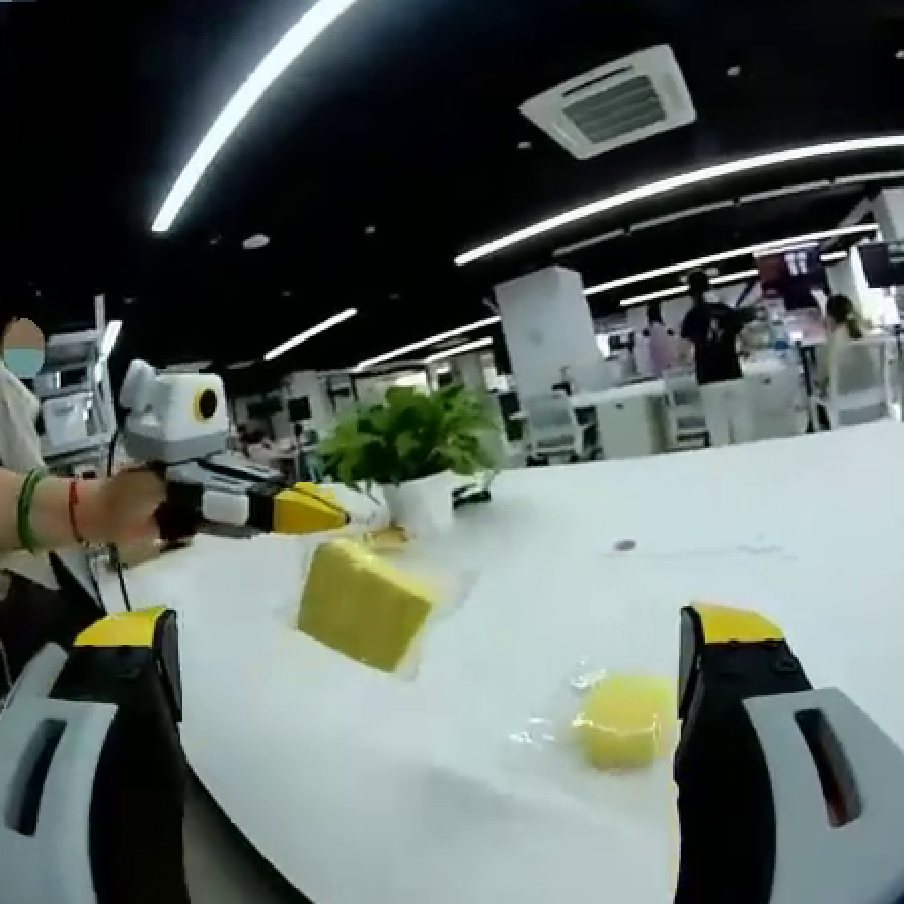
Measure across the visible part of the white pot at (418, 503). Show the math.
True size ≈ 12.8 cm
Edges: (391, 514), (450, 500)
Apparent size = √((450 - 391)² + (514 - 500)²) = 61 px
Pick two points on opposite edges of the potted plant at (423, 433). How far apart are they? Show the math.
True size ≈ 26.9 cm
Edges: (383, 486), (459, 386)
Apparent size = √((459 - 383)² + (486 - 386)²) = 126 px
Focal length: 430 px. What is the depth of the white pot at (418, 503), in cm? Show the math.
Distance from the camera = focal length · true size / apparent size = 430 · 12.8 / 61 = 90.2 cm
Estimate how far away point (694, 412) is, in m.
2.653
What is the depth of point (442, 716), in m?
0.325
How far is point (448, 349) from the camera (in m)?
5.601
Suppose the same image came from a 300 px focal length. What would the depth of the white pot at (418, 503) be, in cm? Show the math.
Distance from the camera = focal length · true size / apparent size = 300 · 12.8 / 61 = 63.0 cm
